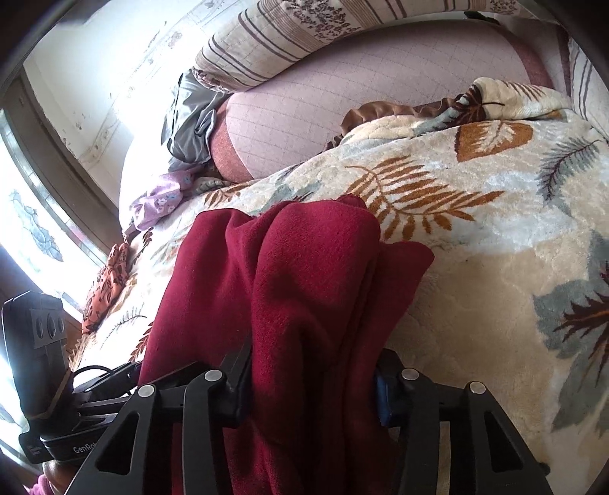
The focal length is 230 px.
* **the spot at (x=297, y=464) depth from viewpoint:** 75 millimeters
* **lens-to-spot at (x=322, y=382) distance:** 91 millimeters
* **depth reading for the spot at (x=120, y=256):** 538 millimeters
